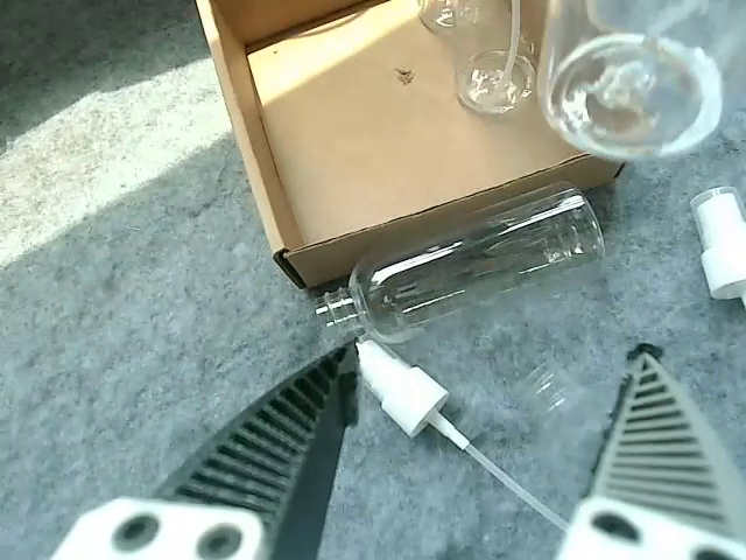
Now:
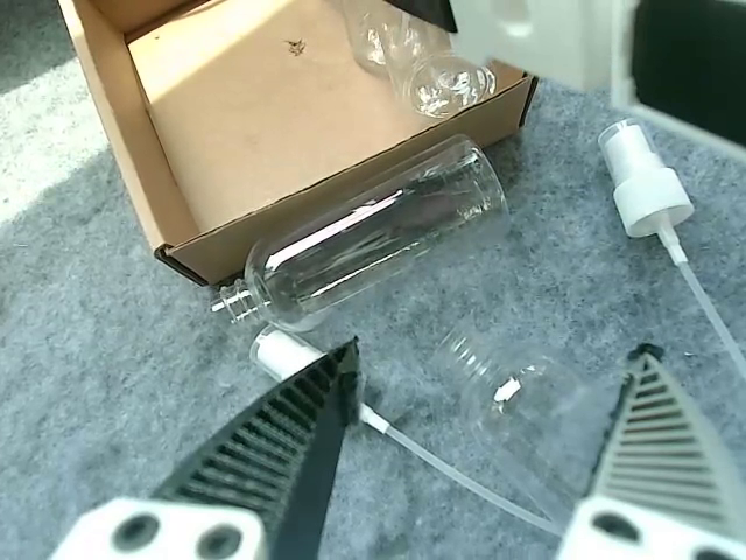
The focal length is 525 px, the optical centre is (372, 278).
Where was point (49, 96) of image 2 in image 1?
[170, 93]
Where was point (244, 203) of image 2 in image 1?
[348, 216]
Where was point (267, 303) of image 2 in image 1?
[364, 313]
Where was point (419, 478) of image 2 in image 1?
[488, 497]
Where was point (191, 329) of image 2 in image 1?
[285, 327]
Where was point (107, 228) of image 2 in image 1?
[215, 223]
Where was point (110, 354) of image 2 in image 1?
[208, 339]
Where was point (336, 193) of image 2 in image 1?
[443, 221]
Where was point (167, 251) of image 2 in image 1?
[285, 254]
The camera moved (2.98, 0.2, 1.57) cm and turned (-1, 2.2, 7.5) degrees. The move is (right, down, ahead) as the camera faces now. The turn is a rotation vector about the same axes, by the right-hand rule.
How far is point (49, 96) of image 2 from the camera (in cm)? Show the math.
Match in image 1: (170, 93)
Lens distortion: small
With the camera's turn undone = (170, 93) rotated by (1, -2.2, -7.5) degrees = (122, 109)
Disparity in x = 122 − 49 = 73 px
Pixels from centre = 122 − 372 = -250 px
Depth = (focal length × move right − pixels from centre × move ahead) / disparity = (525 × 2.98 − (-250) × 1.57) / 73 = (1564.5 − (-392.5)) / 73 = 1957 / 73 = 26.8 cm
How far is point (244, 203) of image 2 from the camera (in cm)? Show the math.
Match in image 1: (348, 216)
Lens distortion: small
With the camera's turn undone = (348, 216) rotated by (1, -2.2, -7.5) degrees = (319, 212)
Disparity in x = 319 − 244 = 75 px
Pixels from centre = 319 − 372 = -53 px
Depth = (focal length × move right − pixels from centre × move ahead) / disparity = (525 × 2.98 − (-53) × 1.57) / 75 = (1564.5 − (-83.21)) / 75 = 1647.71 / 75 = 22.0 cm
